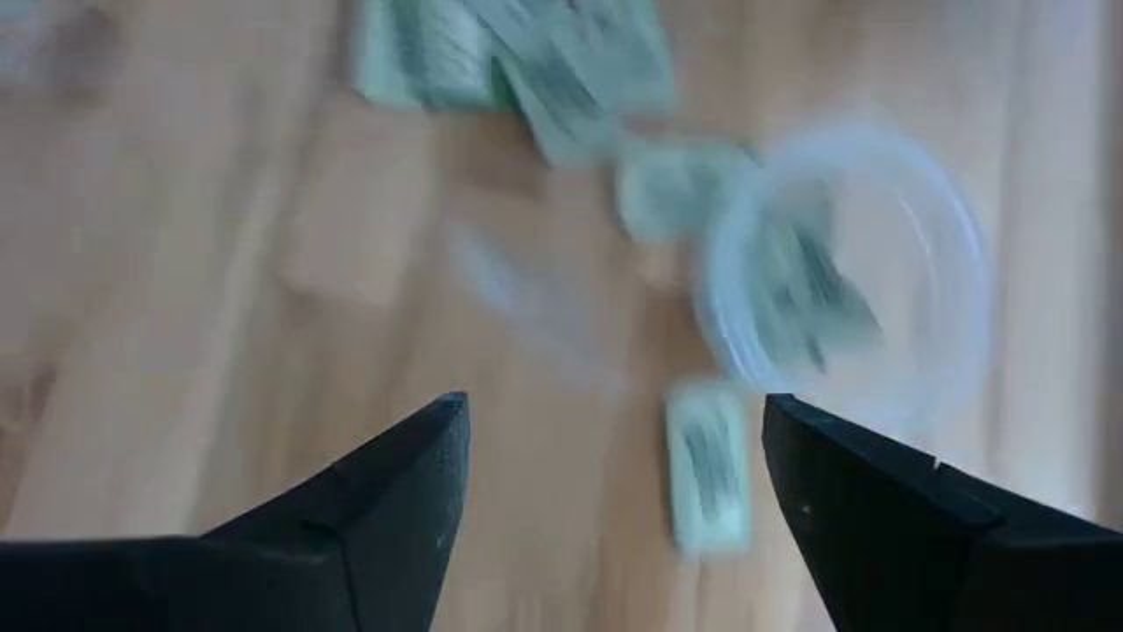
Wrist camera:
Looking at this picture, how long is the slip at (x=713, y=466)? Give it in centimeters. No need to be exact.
I make the slip at (x=713, y=466) about 7 cm.

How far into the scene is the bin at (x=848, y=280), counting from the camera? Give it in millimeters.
Approximately 248 mm.

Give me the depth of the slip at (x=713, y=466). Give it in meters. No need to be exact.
Roughly 0.22 m from the viewpoint.

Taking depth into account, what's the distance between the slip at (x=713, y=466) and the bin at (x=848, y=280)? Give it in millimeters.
103 mm

